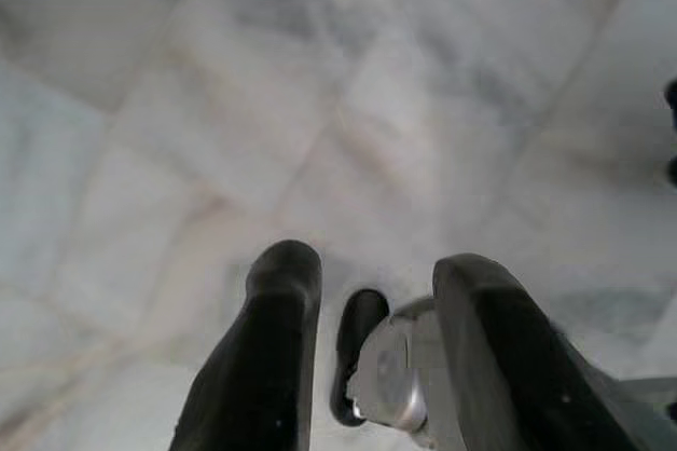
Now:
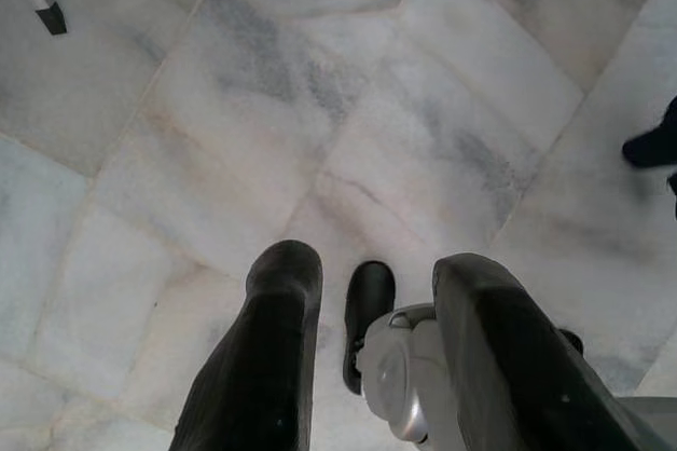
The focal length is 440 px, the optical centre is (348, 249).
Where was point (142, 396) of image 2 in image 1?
[162, 333]
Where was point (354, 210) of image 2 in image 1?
[372, 145]
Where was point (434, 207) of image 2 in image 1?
[452, 142]
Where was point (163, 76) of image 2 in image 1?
[183, 13]
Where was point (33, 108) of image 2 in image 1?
[54, 45]
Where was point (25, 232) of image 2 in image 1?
[45, 169]
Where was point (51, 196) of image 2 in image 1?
[71, 133]
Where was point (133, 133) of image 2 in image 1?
[153, 70]
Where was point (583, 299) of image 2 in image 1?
[601, 233]
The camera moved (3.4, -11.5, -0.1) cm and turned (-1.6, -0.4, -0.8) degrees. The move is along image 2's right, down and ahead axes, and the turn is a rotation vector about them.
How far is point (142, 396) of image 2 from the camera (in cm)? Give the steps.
Same point in image 1: (162, 333)
Lens distortion: small
Corrected for the turn = (162, 333) rotated by (1.6, 0.4, 0.8) degrees = (165, 318)
Disparity in y = 318 − 396 = -78 px
Pixels from centre = 318 − 249 = 69 px
Depth = (focal length × move down − pixels from centre × move ahead) ÷ disparity = (440 × (-11.5) − 69 × (-0.1)) ÷ (-78) = (-5060 − (-6.9)) ÷ (-78) = -5053.1 ÷ (-78) = 64.8 cm
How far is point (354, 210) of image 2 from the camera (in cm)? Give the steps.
Same point in image 1: (372, 145)
Lens distortion: small
Corrected for the turn = (372, 145) rotated by (1.6, 0.4, 0.8) degrees = (377, 132)
Disparity in y = 132 − 210 = -78 px
Pixels from centre = 132 − 249 = -117 px
Depth = (focal length × move down − pixels from centre × move ahead) ÷ disparity = (440 × (-11.5) − (-117) × (-0.1)) ÷ (-78) = (-5060 − 11.7) ÷ (-78) = -5071.7 ÷ (-78) = 65.0 cm
